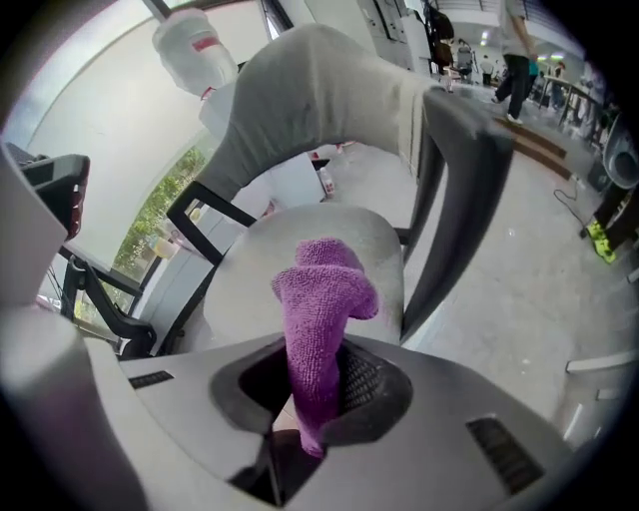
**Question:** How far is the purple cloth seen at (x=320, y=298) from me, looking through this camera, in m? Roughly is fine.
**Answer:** The depth is 0.07 m.

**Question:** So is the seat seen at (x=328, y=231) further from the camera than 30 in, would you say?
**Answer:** no

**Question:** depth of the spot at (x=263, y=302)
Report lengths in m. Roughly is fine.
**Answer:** 0.26 m from the camera.

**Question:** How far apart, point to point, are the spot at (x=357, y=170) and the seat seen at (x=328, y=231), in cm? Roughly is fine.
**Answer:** It's about 109 cm.

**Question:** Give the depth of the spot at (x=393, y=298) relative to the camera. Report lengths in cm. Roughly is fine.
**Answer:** Maybe 19 cm.

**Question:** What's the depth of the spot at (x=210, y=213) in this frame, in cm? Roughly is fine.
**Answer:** Roughly 89 cm from the viewpoint.

